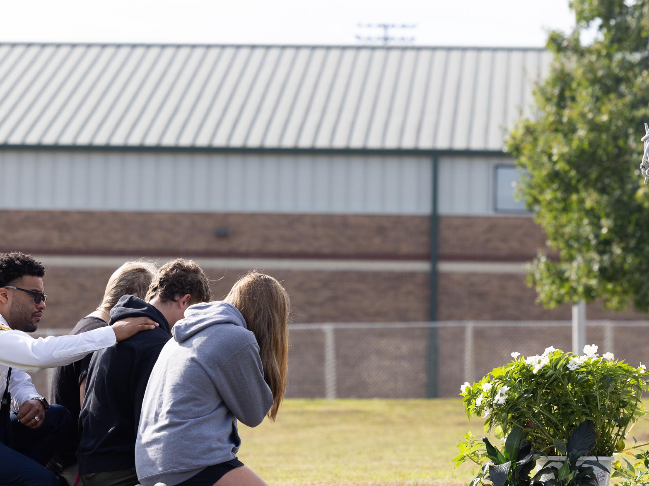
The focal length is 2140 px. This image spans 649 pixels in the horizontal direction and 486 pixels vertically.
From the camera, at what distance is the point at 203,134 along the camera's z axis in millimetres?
55068

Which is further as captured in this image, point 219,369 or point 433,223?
point 433,223

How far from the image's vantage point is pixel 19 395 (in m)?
13.0

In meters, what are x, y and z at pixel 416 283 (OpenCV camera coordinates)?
(2.32, 1.02, 53.87)

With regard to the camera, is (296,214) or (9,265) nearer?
(9,265)

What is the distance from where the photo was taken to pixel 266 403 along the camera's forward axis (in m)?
11.4

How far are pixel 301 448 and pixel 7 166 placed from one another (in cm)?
2457

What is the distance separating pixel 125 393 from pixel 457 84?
47953mm

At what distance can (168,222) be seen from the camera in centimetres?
5435

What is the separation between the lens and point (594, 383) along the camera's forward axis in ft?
38.5

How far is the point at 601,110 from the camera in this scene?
33.5 m

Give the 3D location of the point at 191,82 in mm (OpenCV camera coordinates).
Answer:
(-3740, -4523, 60433)

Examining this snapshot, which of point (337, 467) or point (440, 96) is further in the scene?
point (440, 96)

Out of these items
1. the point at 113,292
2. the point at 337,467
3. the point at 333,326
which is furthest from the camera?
the point at 333,326

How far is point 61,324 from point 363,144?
8.82 meters

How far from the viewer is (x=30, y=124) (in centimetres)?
5620

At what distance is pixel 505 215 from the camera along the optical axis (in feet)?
175

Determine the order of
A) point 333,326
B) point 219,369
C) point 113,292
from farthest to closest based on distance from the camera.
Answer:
point 333,326 → point 113,292 → point 219,369

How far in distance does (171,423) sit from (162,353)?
1.86 ft

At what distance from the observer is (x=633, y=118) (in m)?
32.6

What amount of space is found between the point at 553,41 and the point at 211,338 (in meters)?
26.1

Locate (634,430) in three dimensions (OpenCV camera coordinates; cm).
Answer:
(494, 300, 3406)

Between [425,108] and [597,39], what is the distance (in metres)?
21.7
